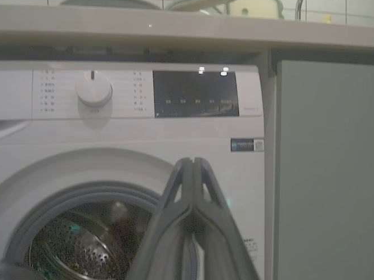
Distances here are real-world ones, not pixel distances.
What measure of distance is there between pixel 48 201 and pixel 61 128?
124mm

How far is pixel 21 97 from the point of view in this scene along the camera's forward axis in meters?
0.455

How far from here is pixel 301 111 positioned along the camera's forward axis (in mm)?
537

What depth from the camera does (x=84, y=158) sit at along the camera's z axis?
1.532 ft

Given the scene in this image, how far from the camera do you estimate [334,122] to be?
54.9 cm

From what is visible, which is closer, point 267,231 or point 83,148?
point 83,148

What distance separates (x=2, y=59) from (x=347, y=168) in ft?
2.246

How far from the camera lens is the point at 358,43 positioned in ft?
1.836

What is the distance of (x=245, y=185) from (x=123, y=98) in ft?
0.880

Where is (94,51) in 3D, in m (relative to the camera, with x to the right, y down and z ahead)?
(-0.168, -0.161, 0.518)

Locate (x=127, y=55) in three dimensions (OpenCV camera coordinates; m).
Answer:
(-0.111, -0.156, 0.524)

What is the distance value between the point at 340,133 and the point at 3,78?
2.047ft

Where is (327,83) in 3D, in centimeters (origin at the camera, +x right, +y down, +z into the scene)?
(28.5, -11.6, 54.6)

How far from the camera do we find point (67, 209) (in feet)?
1.524

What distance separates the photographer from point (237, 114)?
0.515m

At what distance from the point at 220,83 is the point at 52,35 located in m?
0.297

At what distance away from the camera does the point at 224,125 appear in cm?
50.8

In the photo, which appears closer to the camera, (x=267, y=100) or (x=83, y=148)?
(x=83, y=148)

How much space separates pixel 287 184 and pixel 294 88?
7.51 inches

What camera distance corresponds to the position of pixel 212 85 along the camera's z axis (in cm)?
51.8

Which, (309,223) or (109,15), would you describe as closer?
(109,15)
